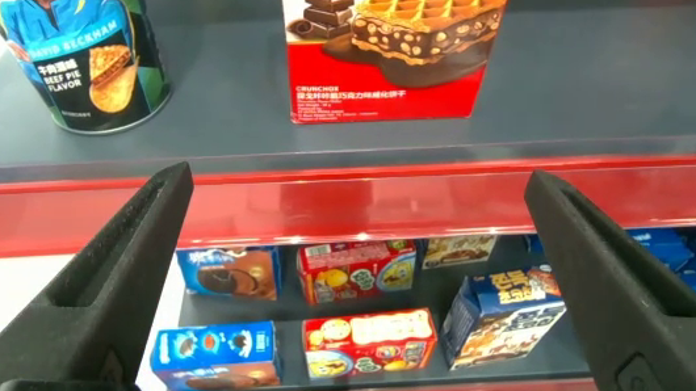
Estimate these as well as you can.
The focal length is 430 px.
Tell me the distance from the viewpoint to the spot at pixel (x=314, y=55). Answer in cm. 19.5cm.
What's the z-distance of the spot at pixel (x=268, y=364) from the camera? Answer in cm. 44.5cm.
What distance is the spot at pixel (x=252, y=204) from the camera at? Answer in cm. 21.1cm.
